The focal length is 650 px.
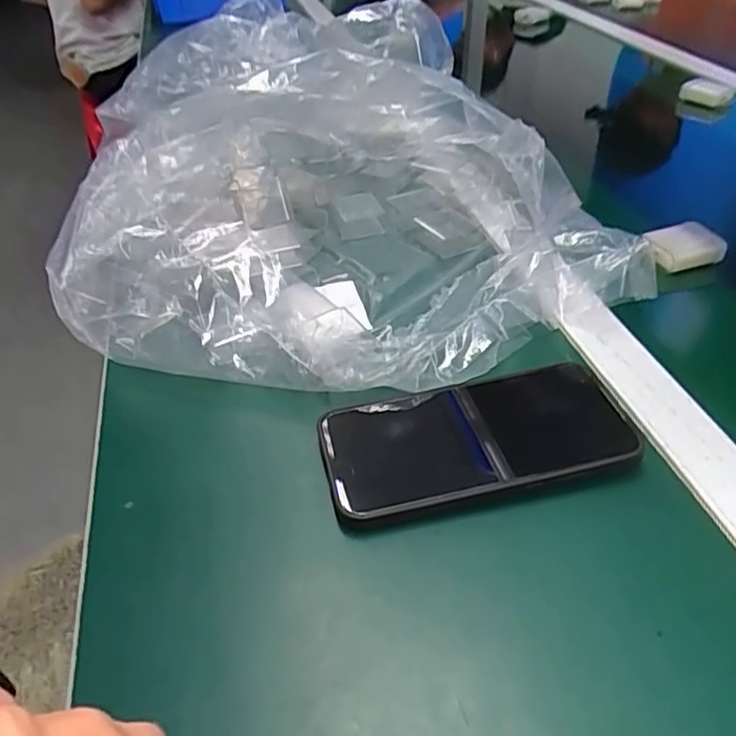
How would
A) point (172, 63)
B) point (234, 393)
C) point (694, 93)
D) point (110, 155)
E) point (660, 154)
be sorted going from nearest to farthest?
point (234, 393), point (110, 155), point (172, 63), point (694, 93), point (660, 154)

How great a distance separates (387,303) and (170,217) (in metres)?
0.163

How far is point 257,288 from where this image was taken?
45.3 centimetres

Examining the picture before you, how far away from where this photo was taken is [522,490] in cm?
32.2

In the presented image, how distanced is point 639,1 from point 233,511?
1173mm

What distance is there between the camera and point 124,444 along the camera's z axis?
379 millimetres

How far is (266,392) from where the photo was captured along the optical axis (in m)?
0.395

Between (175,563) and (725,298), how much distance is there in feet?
6.467

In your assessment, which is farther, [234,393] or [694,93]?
[694,93]

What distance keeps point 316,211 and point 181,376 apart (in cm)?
20.8

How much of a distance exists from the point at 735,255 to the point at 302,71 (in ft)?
5.844

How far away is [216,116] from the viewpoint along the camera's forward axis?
48.9 centimetres

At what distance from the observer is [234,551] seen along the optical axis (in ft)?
1.046

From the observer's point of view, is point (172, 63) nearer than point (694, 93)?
Yes

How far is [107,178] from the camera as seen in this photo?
0.452 metres

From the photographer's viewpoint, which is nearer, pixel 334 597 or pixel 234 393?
pixel 334 597

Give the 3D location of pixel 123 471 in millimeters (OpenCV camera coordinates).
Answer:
(-135, 57, 357)

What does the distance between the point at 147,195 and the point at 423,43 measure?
1.230ft

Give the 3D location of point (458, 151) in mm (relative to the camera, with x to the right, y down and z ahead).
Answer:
(82, -195, 583)

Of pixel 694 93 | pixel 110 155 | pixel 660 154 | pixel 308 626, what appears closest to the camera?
pixel 308 626

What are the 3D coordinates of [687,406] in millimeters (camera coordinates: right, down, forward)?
(183, 22, 371)

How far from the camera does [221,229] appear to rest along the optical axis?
0.455 m

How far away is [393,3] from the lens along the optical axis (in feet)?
2.166
